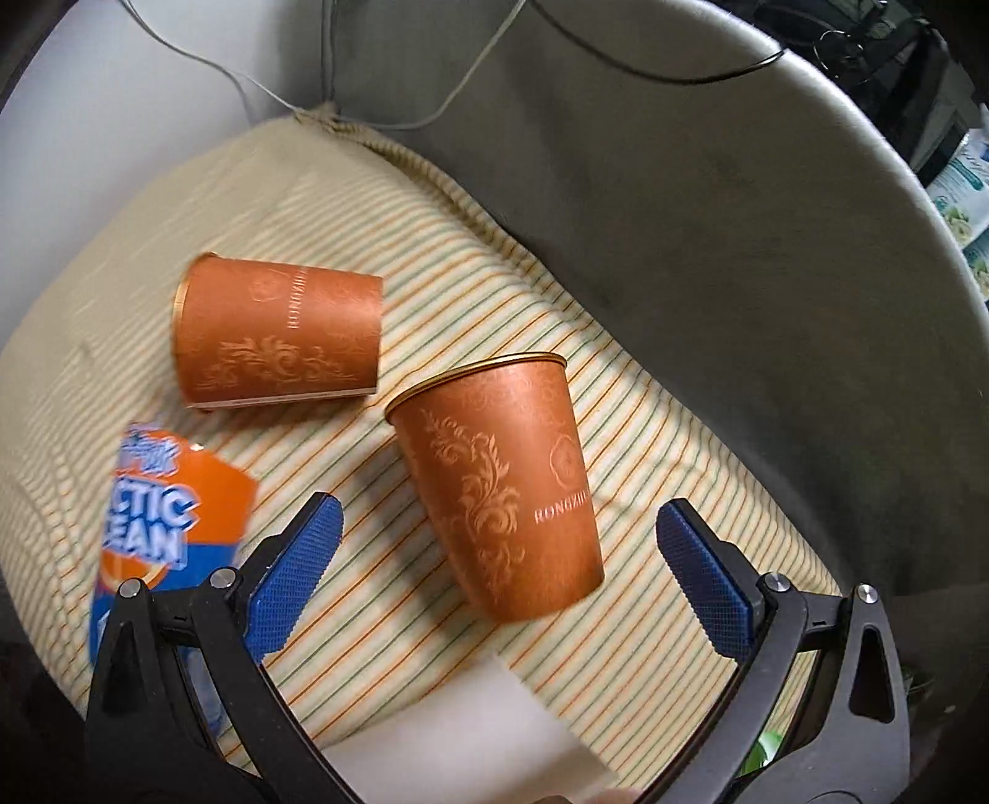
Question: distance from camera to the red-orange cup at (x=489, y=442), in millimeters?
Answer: Roughly 111 mm.

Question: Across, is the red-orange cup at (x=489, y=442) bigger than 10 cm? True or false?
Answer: False

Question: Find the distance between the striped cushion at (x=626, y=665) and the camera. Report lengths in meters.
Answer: 0.141 m.

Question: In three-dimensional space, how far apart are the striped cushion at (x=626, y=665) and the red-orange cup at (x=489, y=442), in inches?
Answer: Just about 5.4 in.

